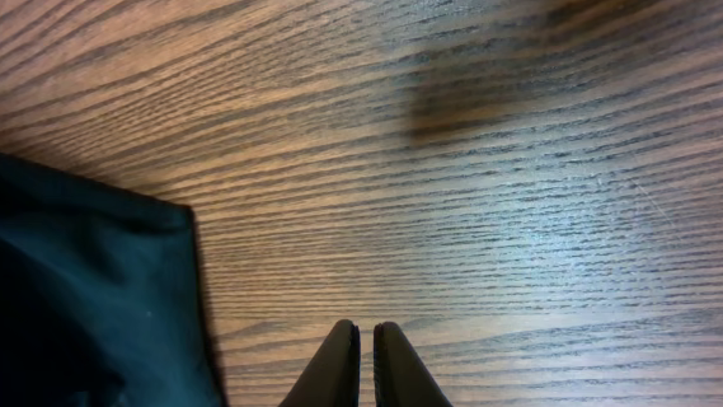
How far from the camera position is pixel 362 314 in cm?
16.2

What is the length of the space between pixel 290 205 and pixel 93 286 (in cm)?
10.2

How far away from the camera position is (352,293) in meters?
0.16

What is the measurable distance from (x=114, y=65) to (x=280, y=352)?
0.14 m

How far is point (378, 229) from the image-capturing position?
13.7 centimetres

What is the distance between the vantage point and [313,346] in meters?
0.18

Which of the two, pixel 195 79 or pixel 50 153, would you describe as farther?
pixel 50 153

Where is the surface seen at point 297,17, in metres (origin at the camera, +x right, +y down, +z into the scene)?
(-0.017, -0.049, 0.107)

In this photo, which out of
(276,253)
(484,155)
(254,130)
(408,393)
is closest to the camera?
(408,393)

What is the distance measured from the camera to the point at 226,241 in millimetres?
165

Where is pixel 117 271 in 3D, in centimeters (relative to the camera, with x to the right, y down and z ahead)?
(-10.2, 2.8, 17.3)

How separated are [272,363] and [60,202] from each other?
11.8 cm

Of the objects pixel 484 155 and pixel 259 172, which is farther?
pixel 259 172

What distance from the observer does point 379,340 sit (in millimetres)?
83

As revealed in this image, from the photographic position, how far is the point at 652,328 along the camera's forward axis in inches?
4.84

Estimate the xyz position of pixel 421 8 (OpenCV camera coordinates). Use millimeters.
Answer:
(14, -47, 97)

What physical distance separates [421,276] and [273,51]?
0.281 feet

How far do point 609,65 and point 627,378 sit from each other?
105 mm

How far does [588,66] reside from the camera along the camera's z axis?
92 millimetres

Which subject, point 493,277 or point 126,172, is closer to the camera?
point 493,277

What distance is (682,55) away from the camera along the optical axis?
0.279 ft

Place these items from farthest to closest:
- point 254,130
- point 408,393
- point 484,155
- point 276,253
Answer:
point 276,253 → point 254,130 → point 484,155 → point 408,393

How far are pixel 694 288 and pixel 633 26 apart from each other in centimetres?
7.4
